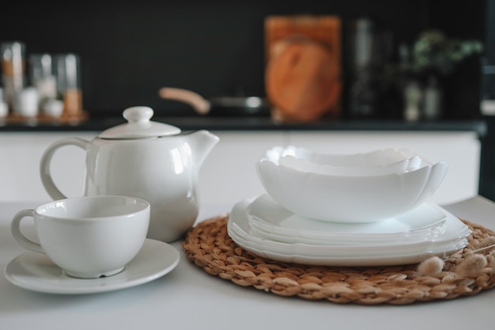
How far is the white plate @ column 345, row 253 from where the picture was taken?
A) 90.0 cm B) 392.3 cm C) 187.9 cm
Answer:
A
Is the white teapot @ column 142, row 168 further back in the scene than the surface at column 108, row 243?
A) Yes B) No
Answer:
A
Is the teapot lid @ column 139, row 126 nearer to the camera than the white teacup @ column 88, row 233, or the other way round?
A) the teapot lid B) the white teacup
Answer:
B
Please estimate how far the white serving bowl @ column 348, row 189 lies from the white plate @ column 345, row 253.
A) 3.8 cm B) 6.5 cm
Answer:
B
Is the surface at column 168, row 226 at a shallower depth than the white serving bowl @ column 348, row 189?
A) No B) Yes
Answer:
A
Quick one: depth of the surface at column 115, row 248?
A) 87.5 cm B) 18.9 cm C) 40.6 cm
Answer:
A
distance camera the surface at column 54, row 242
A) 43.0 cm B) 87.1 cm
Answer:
B
